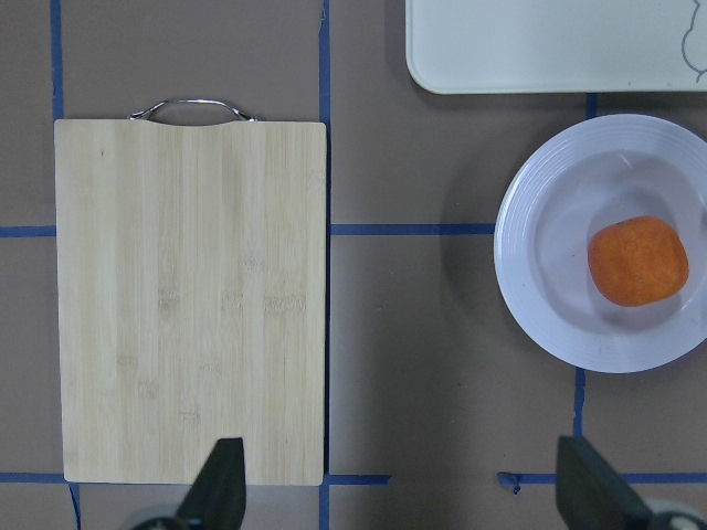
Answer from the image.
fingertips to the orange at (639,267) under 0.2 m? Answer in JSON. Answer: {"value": false}
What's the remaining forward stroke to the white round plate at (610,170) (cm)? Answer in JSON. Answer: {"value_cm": 29.7}
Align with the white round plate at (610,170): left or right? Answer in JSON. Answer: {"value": "right"}
